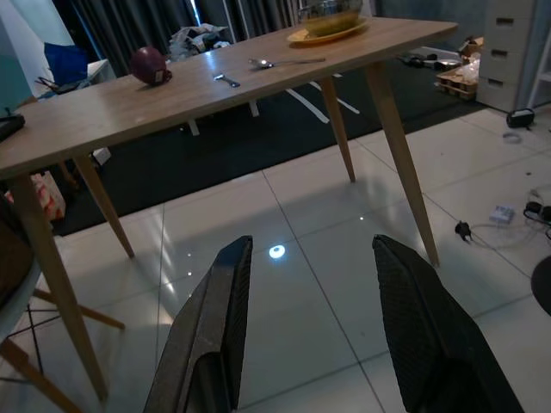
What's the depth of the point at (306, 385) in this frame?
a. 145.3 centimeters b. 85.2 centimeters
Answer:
b.
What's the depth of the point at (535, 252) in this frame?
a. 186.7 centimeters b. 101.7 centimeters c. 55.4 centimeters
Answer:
b.
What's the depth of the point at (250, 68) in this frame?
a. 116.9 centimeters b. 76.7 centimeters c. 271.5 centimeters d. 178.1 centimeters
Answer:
b.
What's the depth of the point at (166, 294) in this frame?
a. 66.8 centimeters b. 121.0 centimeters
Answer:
b.
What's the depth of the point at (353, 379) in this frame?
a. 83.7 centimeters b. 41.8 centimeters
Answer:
a.
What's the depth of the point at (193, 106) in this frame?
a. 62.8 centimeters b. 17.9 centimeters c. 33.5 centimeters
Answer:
a.
